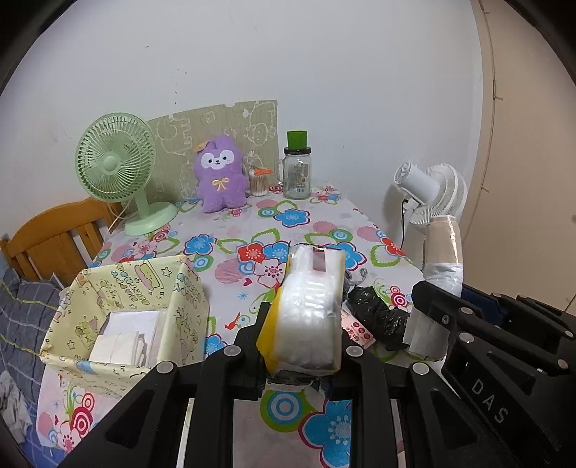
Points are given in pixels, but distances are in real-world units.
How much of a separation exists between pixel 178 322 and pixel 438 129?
3.643 ft

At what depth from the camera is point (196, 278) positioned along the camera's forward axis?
25.8cm

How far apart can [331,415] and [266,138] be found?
0.685 metres

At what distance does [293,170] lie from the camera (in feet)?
1.815

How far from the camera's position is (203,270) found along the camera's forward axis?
1.217ft

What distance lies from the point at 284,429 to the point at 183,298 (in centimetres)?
16.9

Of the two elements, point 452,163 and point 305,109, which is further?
point 452,163

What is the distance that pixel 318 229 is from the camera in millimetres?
469

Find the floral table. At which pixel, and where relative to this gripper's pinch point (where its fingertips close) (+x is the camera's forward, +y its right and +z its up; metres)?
[309, 223], offset (0.361, 0.043, 0.098)

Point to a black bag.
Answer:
[378, 313]

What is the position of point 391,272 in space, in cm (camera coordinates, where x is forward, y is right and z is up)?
(35.1, 17.4, -3.6)

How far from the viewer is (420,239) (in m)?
1.085

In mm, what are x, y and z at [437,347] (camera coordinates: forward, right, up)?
(109, 94, -61)

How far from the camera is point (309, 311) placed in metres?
0.069

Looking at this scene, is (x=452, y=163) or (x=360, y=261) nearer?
(x=360, y=261)

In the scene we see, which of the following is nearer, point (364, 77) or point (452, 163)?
point (364, 77)

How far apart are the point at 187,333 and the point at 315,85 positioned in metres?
0.717

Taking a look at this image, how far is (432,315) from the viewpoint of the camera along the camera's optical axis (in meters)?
0.104

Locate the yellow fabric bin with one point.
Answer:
[90, 288]

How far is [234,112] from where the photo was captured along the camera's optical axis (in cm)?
54.5

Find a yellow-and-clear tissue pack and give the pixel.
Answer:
(309, 306)
